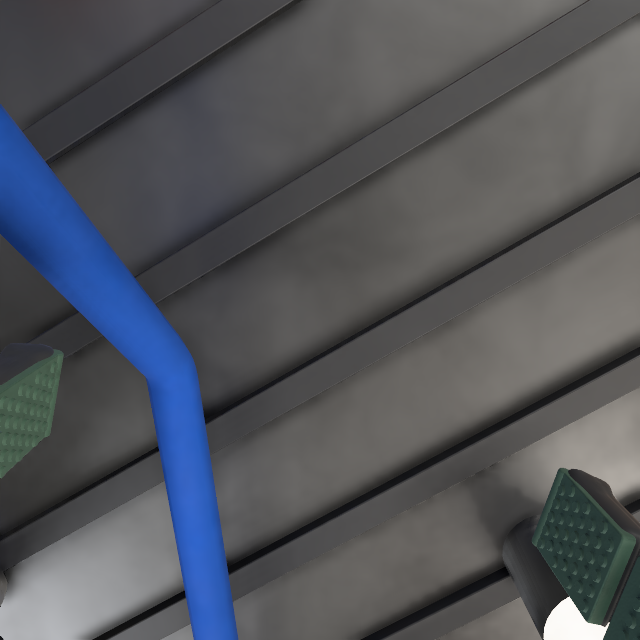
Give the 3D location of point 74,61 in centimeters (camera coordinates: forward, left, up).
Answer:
(26.6, 10.9, 11.5)

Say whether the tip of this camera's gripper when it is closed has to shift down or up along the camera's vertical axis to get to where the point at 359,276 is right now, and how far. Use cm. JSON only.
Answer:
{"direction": "up", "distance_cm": 5.7}

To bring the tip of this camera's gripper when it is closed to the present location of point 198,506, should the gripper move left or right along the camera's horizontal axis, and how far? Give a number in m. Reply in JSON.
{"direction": "left", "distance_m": 0.052}

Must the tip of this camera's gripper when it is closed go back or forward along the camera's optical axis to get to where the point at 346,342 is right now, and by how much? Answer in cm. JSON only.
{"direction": "forward", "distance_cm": 12.7}

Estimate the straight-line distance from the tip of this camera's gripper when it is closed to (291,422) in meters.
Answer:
0.145

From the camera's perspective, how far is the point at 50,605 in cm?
33.4

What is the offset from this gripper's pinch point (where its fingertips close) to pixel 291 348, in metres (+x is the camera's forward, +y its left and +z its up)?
(0.134, 0.011, 0.022)

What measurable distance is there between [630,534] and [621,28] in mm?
229

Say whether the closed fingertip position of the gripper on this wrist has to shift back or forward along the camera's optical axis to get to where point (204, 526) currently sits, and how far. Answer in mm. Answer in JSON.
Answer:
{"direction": "forward", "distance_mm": 108}

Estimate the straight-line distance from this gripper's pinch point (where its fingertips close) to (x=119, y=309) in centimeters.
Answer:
8.3

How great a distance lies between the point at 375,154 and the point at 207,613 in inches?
9.00

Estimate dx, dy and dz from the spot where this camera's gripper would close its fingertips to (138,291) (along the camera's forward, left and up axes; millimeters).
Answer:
(41, 60, 46)

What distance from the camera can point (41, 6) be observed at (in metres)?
0.261

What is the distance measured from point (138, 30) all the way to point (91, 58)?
24 mm

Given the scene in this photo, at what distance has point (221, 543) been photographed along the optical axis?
286 millimetres

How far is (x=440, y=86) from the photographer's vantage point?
0.891 feet

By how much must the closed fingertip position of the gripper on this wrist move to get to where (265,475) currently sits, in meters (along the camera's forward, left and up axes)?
(0.151, 0.026, -0.046)

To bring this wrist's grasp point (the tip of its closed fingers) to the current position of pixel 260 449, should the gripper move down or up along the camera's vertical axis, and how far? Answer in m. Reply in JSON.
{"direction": "down", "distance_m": 0.032}

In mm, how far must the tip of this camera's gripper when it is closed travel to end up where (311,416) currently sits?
144

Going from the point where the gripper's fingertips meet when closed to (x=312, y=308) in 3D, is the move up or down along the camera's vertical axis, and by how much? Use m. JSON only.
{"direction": "up", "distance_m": 0.042}
